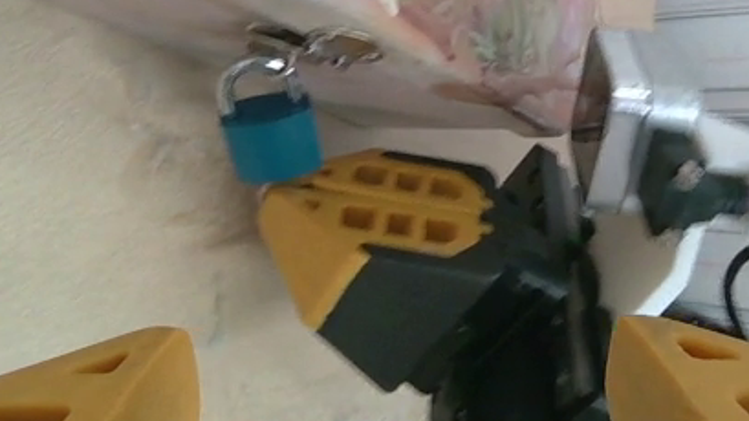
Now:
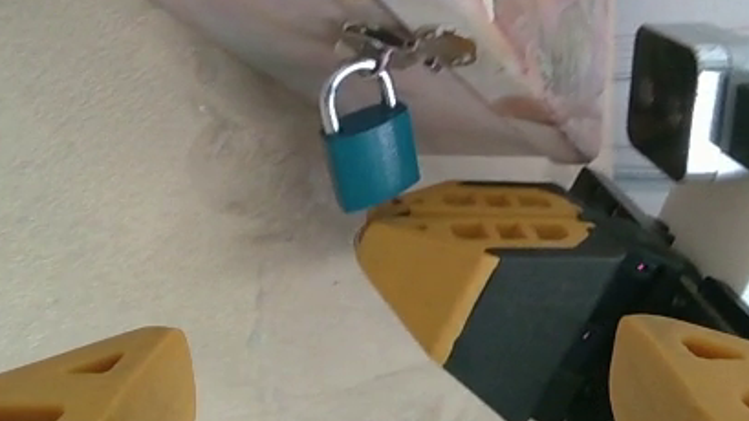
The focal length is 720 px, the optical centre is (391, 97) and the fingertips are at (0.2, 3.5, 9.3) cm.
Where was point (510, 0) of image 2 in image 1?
out of view
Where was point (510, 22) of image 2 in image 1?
[424, 12]
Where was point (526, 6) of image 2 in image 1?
out of view
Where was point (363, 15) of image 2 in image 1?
[258, 19]
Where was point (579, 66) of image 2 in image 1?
[539, 37]
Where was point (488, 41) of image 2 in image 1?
[392, 37]
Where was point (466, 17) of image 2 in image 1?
[355, 18]
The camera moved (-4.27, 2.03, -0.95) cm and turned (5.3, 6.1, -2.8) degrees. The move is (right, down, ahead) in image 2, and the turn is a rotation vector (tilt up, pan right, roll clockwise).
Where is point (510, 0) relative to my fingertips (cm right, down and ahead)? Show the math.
In image 1: out of view, so can't triangulate
Depth by eye ≈ 19.9 cm
Right of the camera = (x − centre x) × depth ÷ focal length = (510 − 391) × 19.9 ÷ 720 = 3.3 cm
Down from the camera = (y − centre y) × depth ÷ focal length = (0 − 97) × 19.9 ÷ 720 = -2.7 cm
Offset = (right, down, depth) − fingertips = (3.3, -2.7, 19.9) − (0.2, 3.5, 9.3) = (3.1, -6.2, 10.6) cm
Would closing now pinch that exact spot? no
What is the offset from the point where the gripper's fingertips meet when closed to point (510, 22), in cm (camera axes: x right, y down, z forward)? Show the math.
In image 1: (424, 12)
Lens distortion: small
With the camera's turn undone = (424, 12) rotated by (-5.3, -6.1, 2.8) degrees = (350, 79)
Shift in x = 350 − 510 = -160 px
Pixels from centre = 350 − 391 = -41 px
Depth = (focal length × move right − pixels from centre × move ahead) ÷ shift = (720 × (-4.27) − (-41) × (-0.95)) ÷ (-160) = (-3074.4 − 38.95) ÷ (-160) = -3113.35 ÷ (-160) = 19.5 cm
Right of the camera = (x − centre x) × depth ÷ focal length = (510 − 391) × 19.5 ÷ 720 = 3.2 cm
Down from the camera = (y − centre y) × depth ÷ focal length = (22 − 97) × 19.5 ÷ 720 = -2.0 cm
Offset = (right, down, depth) − fingertips = (3.2, -2.0, 19.5) − (0.2, 3.5, 9.3) = (3.0, -5.5, 10.2) cm
Would closing now pinch that exact spot? no
